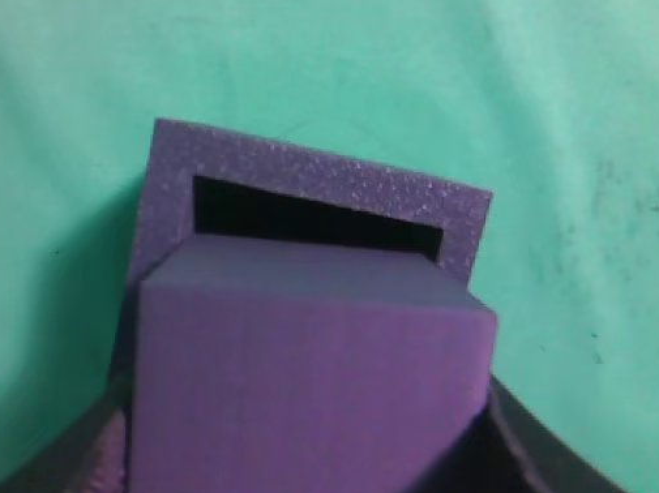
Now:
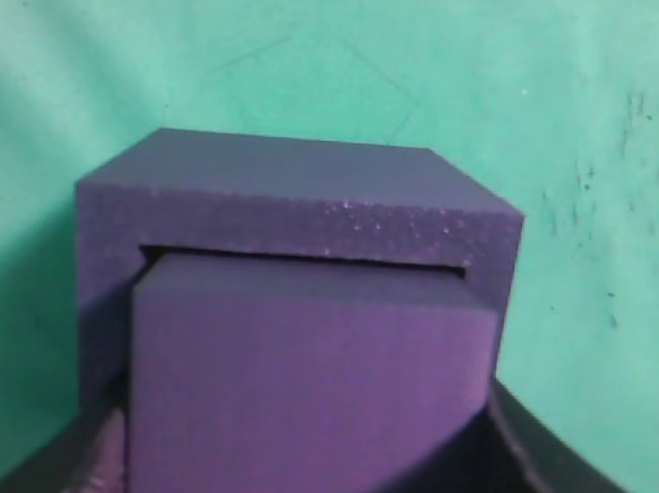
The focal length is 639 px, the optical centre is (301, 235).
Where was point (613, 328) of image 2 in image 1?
[599, 364]
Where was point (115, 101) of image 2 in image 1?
hidden
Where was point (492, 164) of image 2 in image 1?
hidden
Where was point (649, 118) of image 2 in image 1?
[618, 182]
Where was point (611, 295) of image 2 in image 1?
[595, 335]
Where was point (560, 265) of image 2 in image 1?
[548, 309]
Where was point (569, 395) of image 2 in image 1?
[563, 426]
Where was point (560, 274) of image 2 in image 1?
[548, 317]
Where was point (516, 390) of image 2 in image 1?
hidden
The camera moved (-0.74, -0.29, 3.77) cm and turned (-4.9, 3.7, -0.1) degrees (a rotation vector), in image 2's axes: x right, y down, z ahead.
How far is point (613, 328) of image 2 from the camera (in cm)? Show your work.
Match in image 1: (599, 364)
Lens distortion: small
Without the rotation = (599, 364) rotated by (4.9, -3.7, 0.1) degrees = (546, 306)
Shift in x = 546 - 613 = -67 px
Pixels from centre = 546 - 301 = 245 px
Depth = (focal length * move right - pixels from centre * move ahead) / shift = (639 * (-0.74) - 245 * 3.77) / (-67) = (-472.86 - 923.65) / (-67) = -1396.51 / (-67) = 20.8 cm
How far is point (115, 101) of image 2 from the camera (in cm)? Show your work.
Match in image 1: hidden, so can't triangulate
Depth: about 18.8 cm
